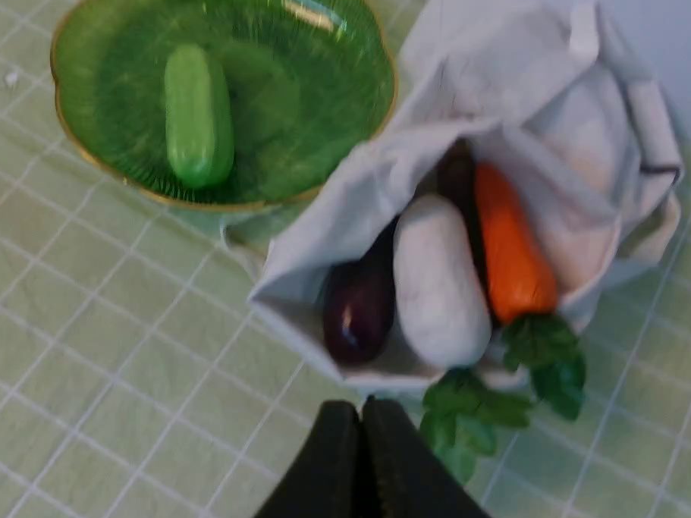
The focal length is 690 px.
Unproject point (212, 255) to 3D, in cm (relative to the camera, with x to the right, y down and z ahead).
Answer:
(-8.9, -0.3, 46.0)

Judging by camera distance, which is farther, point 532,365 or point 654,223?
point 654,223

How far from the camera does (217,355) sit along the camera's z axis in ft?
1.433

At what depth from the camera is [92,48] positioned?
49.0cm

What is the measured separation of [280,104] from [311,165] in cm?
5.9

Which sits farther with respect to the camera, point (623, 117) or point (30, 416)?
point (623, 117)

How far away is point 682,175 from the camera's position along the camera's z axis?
520mm

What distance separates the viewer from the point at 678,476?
465mm

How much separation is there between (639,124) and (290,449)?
362mm

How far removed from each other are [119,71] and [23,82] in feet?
0.218

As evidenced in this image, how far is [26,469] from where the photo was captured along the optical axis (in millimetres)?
391

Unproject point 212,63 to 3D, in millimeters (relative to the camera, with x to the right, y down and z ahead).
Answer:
(-93, -136, 479)

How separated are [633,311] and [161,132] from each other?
365 mm

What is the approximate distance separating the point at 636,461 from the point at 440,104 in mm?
270

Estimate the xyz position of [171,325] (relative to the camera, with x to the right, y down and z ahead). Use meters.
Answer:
(-0.112, 0.043, 0.437)

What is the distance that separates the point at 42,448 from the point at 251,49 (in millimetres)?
322

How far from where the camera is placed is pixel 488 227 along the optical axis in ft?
1.468

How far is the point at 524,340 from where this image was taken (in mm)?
401

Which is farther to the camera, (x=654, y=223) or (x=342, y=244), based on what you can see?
(x=654, y=223)

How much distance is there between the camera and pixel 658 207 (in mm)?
526

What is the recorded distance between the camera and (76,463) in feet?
1.301
